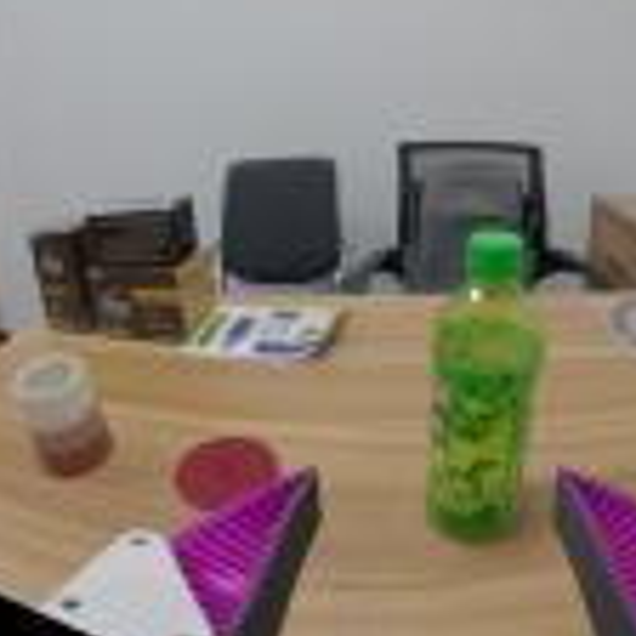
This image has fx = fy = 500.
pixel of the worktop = (388, 627)
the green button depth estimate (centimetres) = Not in this picture
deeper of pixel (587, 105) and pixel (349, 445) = pixel (587, 105)
